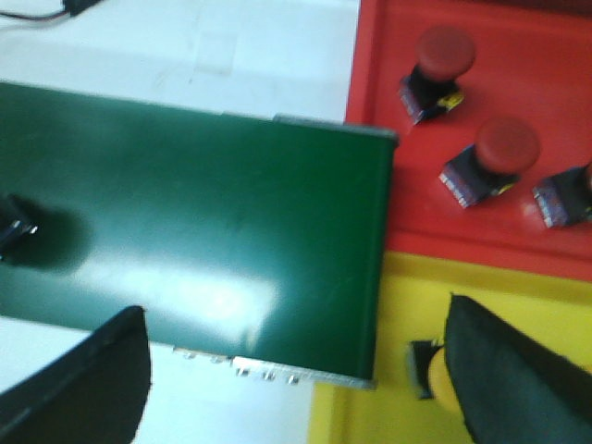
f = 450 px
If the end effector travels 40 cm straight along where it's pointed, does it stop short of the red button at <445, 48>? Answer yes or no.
No.
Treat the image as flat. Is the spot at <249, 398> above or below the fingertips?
Below.
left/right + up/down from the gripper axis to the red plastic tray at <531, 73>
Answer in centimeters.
18.8 cm right; 4.5 cm up.
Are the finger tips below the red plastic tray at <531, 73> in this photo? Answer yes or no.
Yes.
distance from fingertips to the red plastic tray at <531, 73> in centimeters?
34.9 cm.
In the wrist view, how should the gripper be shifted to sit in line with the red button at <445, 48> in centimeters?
9.3 cm right; 6.5 cm up.
